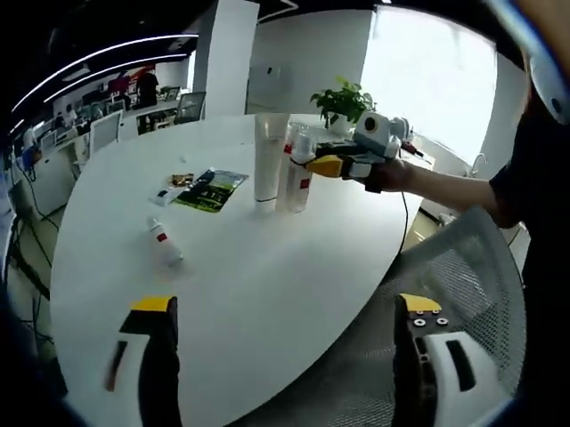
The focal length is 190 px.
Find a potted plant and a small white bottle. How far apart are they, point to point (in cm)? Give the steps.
Potted plant: at (343, 106), depth: about 88.4 cm
Small white bottle: at (299, 177), depth: about 24.5 cm
Difference across the image: about 61.5 cm
Depth difference = 88.4 - 24.5 = 63.9 cm
Straight-line distance = sqrt(difference across the image^2 + depth difference^2) = sqrt(61.5^2 + 63.9^2) = 88.7 cm
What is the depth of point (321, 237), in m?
0.33
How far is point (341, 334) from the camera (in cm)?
19.9
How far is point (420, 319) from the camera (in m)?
0.07
